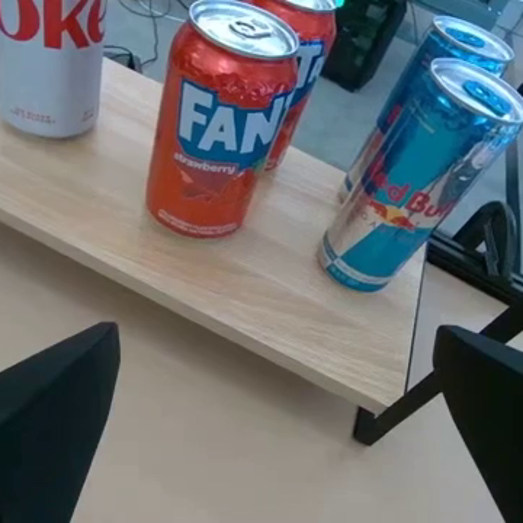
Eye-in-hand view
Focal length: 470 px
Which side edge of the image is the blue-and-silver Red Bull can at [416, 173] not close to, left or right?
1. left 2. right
1
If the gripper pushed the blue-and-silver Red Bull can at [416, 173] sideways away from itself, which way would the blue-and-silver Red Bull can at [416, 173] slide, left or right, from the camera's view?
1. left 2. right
2
